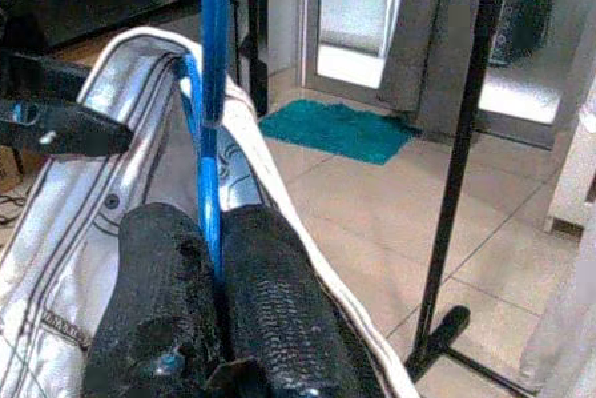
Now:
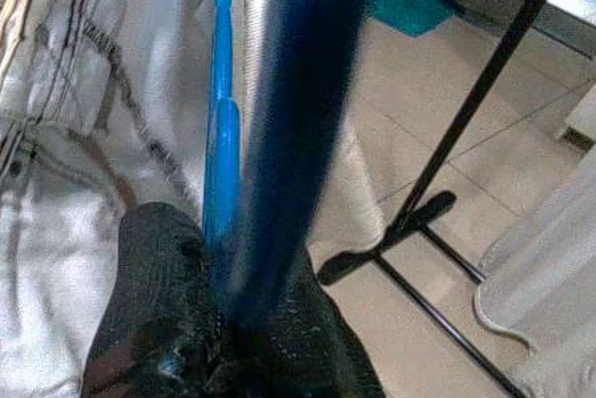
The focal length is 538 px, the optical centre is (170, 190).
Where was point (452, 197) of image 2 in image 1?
[466, 311]
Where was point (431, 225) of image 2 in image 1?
[454, 345]
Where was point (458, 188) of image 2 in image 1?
[468, 300]
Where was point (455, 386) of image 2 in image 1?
out of view
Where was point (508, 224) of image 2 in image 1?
[532, 327]
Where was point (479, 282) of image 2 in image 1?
out of view
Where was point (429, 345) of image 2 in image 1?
out of view
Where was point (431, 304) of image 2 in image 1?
out of view
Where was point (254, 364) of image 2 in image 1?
on the gripper
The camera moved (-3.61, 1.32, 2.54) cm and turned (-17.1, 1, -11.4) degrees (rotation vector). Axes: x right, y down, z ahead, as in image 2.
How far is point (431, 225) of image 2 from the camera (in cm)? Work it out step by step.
Same point in image 1: (454, 345)
Lens distortion: small
Corrected for the turn = (454, 345) rotated by (17.1, -1, 11.4) degrees = (409, 229)
Disparity in x = 409 − 431 = -22 px
Pixels from centre = 409 − 170 = 239 px
Depth = (focal length × move right − pixels from centre × move ahead) / disparity = (538 × (-3.61) − 239 × 2.54) / (-22) = (-1942.18 − 607.06) / (-22) = -2549.24 / (-22) = 115.9 cm
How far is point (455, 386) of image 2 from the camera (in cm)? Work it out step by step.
Same point in image 1: out of view, so can't triangulate
Estimated depth ≈ 90.5 cm
